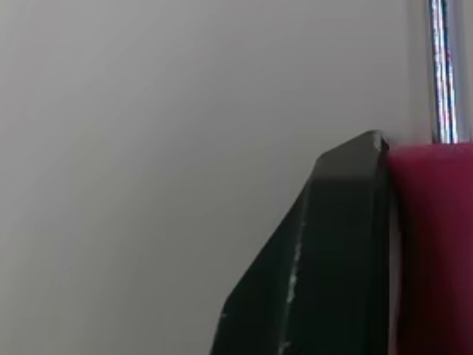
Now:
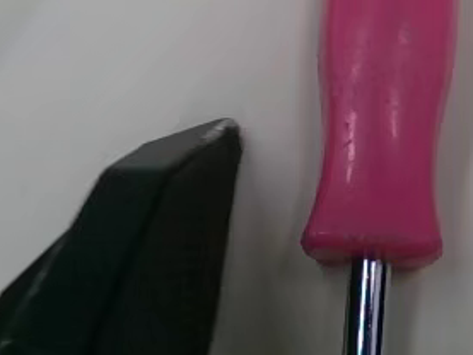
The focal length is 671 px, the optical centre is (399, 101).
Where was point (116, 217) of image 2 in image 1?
on the gripper
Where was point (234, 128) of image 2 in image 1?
on the gripper
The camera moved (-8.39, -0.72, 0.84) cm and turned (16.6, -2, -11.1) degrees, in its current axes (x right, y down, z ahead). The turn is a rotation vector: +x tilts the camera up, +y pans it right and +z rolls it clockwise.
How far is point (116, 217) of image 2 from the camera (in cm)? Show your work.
In image 1: it moves with the camera, so can't triangulate
Depth by eye: about 6.6 cm
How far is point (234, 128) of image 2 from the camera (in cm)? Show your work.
In image 1: it moves with the camera, so can't triangulate
Depth by eye: about 10.0 cm
